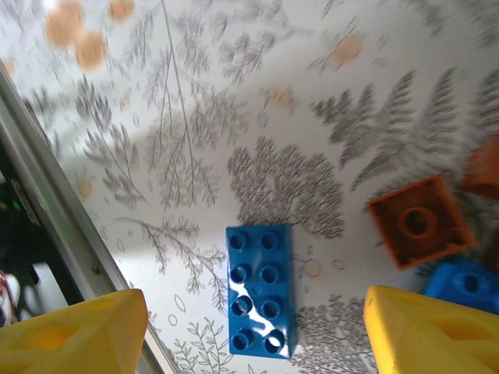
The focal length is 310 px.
After turning the image 90 degrees counterclockwise, is the orange brick seen at (x=419, y=222) below or above the loose blue brick seen at (x=260, y=288)?

above

Which is horizontally closer to the left edge of the image, the loose blue brick seen at (x=260, y=288) or the orange brick seen at (x=419, y=222)?

the loose blue brick

